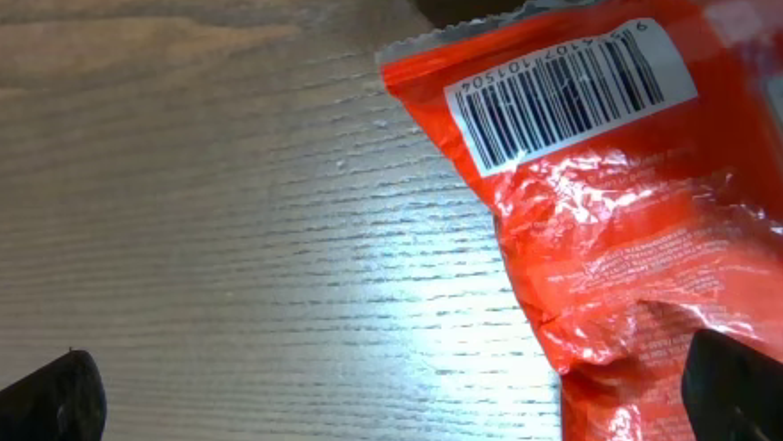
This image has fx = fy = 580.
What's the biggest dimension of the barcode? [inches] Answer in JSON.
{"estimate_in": 1.7}
